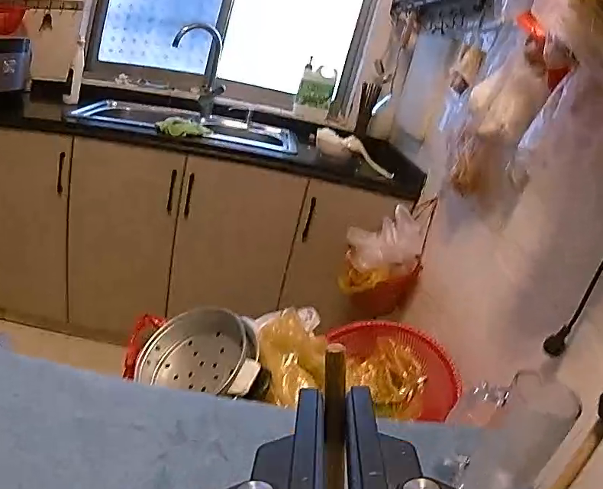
the perforated steel steamer tray @ <194, 357> depth value	0.9 m
the blue-cloth tabletop @ <22, 460> z-depth	0.3 m
the point at <293, 207> camera range	1.4 m
the red plastic basket @ <407, 376> distance to camera	0.9 m
greater camera distance (the point at <479, 184>, the point at <51, 107>)	the point at <51, 107>
